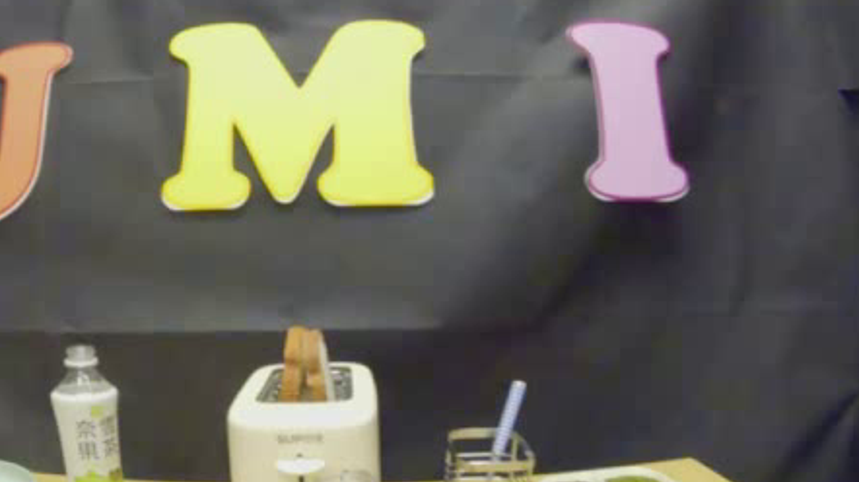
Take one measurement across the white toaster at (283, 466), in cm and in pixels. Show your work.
Real size ≈ 12.2 cm
Edge pixels: (229, 469), (380, 462)
Size in pixels = √((380 - 229)² + (469 - 462)²) = 151 px
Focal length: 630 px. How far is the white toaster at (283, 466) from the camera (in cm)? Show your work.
Depth = focal length · real size / size in pixels = 630 · 12.2 / 151 = 50.9 cm
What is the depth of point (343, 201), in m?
0.77
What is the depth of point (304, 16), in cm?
74.9
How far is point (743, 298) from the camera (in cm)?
79.1
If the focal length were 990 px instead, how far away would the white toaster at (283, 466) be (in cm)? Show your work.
Depth = focal length · real size / size in pixels = 990 · 12.2 / 151 = 80.0 cm
